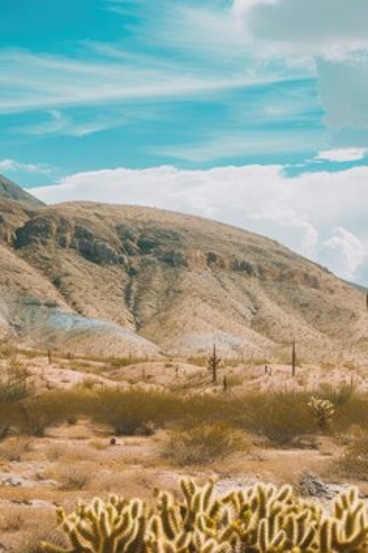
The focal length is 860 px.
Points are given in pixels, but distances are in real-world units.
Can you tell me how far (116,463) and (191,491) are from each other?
13.3 meters

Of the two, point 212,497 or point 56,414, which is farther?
point 56,414

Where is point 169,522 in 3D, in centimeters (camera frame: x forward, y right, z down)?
(567, -10, 161)

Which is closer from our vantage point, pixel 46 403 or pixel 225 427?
pixel 225 427

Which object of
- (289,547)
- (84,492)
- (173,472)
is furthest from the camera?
(173,472)

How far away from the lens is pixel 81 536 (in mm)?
5722

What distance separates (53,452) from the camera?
66.1 ft

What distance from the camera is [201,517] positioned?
18.9 ft

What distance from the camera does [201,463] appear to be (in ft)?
62.5

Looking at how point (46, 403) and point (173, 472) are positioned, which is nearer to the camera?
point (173, 472)

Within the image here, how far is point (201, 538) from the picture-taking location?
5.54 meters

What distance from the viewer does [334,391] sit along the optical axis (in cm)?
3039

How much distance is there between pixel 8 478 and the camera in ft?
52.4

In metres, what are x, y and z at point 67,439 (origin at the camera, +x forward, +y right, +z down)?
(23.45, -3.13, 4.40)

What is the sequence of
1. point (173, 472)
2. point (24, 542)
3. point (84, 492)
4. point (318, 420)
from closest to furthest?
point (24, 542) → point (84, 492) → point (173, 472) → point (318, 420)

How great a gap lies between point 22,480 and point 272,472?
4965 mm

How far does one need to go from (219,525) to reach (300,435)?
60.6 ft

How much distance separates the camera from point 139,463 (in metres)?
19.4

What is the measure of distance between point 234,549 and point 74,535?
1.08 meters

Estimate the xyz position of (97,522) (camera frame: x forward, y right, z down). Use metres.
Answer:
(5.66, -0.56, 1.60)

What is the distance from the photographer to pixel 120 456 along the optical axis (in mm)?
20158

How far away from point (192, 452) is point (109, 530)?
45.4ft

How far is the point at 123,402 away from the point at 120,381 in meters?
13.6
